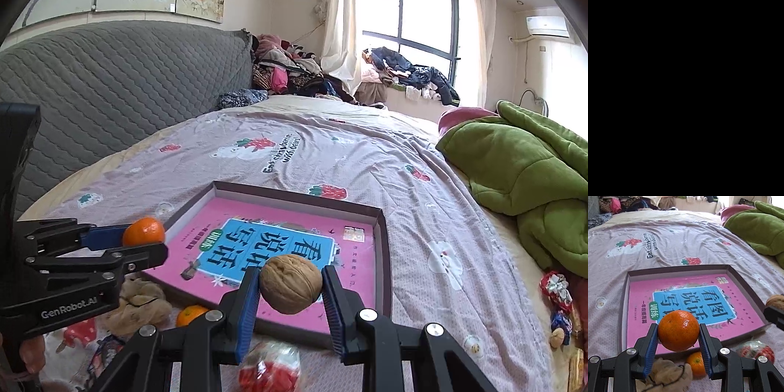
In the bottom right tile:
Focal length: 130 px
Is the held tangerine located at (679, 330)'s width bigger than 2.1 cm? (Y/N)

Y

